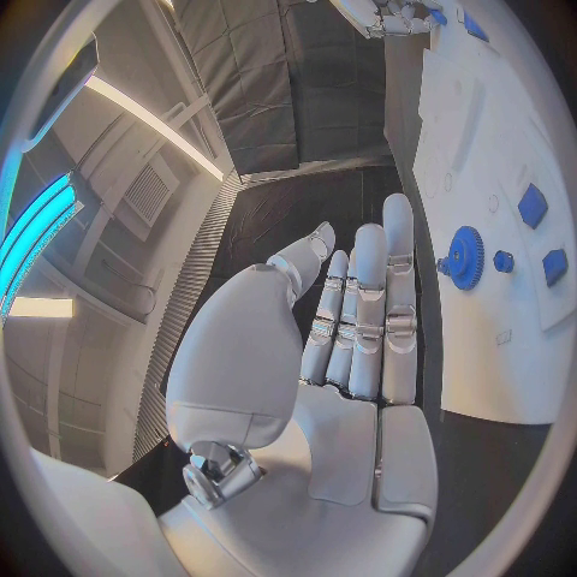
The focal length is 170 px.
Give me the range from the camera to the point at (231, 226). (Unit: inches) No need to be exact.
47
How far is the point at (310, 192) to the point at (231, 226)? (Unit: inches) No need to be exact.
25
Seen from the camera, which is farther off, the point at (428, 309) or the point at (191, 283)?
point at (191, 283)
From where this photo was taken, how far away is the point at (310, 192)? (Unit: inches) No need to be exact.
39
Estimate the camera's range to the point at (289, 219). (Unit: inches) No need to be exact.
39
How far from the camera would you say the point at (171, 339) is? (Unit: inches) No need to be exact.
45
